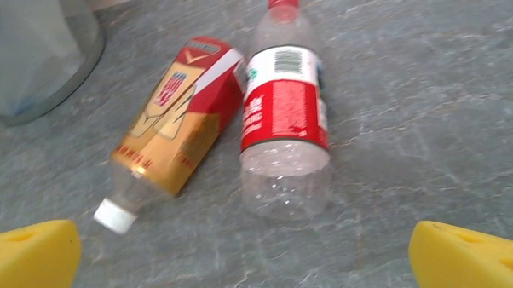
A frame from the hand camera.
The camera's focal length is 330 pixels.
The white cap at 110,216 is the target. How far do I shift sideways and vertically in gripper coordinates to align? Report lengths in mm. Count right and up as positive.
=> -104, -113
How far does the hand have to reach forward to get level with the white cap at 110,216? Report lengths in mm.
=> 127
